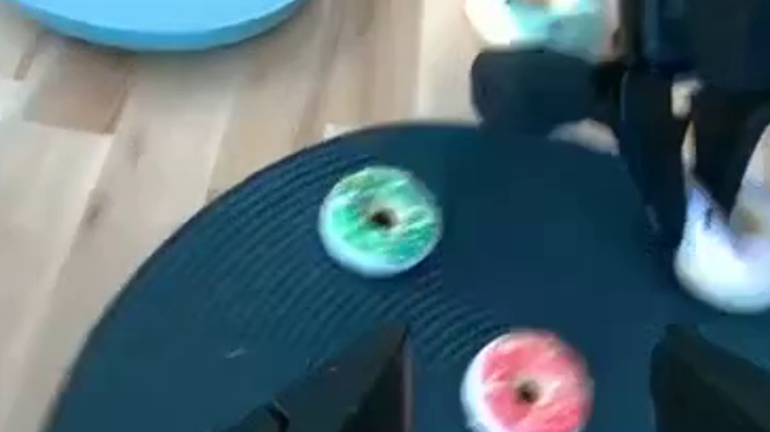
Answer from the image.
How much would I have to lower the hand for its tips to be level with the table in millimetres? 164
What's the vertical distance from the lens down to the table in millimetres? 258
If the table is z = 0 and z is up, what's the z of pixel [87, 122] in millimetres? 0
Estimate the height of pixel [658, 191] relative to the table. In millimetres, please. 45
